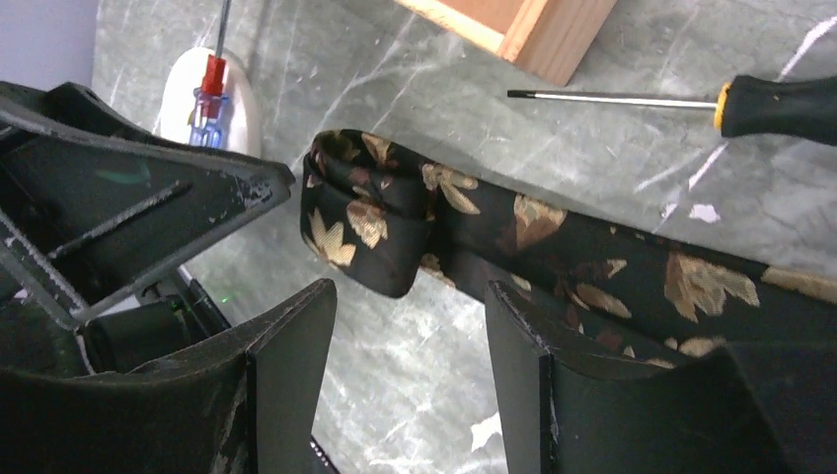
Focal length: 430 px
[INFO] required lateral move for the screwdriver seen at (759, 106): right
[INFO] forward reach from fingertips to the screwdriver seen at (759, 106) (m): 0.022
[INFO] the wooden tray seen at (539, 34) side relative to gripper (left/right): right
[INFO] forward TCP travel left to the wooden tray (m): 0.044
